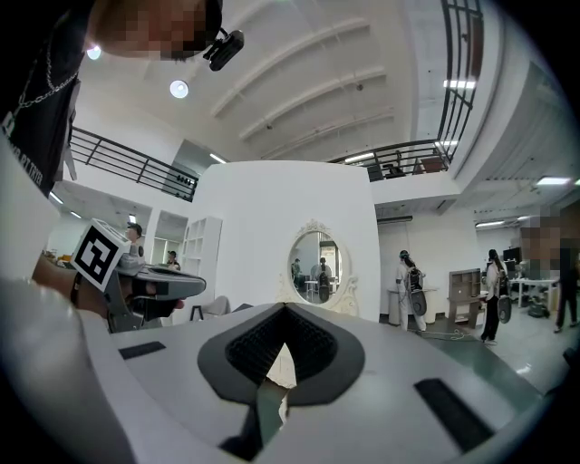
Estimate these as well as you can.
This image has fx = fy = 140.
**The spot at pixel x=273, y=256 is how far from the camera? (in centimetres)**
127.6

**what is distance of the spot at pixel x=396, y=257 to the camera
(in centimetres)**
263.7

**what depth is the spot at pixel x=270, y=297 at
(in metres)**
1.195

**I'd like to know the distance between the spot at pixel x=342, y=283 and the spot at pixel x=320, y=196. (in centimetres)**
72.2

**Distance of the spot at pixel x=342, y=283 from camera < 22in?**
No.

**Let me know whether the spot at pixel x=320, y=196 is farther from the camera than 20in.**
Yes.

